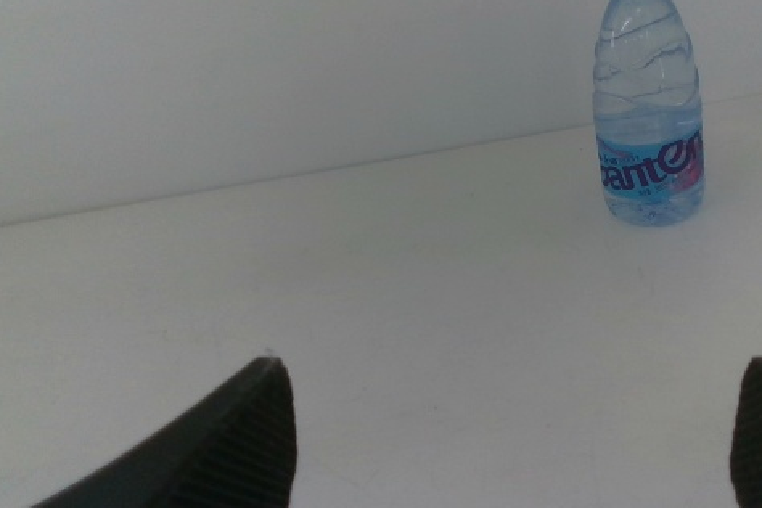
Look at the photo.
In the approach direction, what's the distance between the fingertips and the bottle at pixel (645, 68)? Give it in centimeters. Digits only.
33.0
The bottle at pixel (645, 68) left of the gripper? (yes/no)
No.
